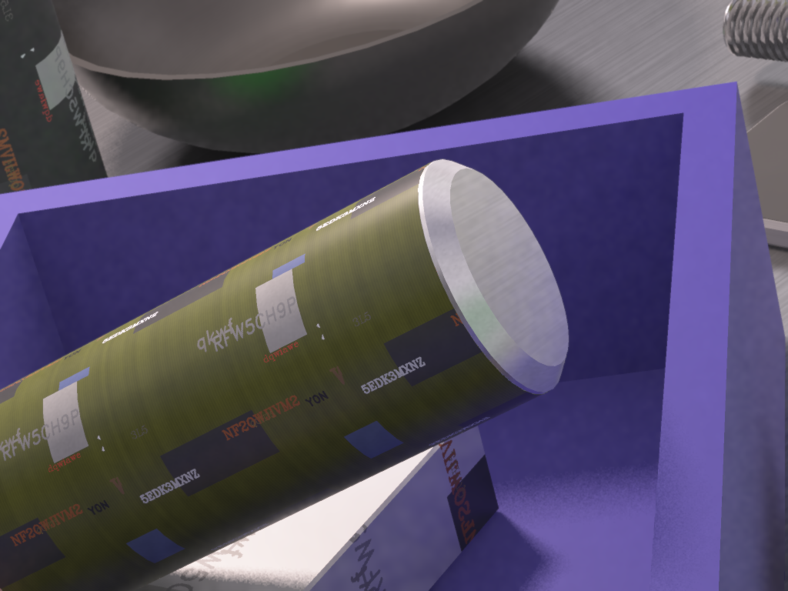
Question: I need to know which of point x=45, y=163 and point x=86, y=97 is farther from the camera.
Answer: point x=86, y=97

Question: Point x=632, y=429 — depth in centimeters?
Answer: 68.8 cm

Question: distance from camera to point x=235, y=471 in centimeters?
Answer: 56.7 cm

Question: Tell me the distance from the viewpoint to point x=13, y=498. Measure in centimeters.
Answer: 58.3 cm

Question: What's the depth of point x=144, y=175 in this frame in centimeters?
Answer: 71.3 cm

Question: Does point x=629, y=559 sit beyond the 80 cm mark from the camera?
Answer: no

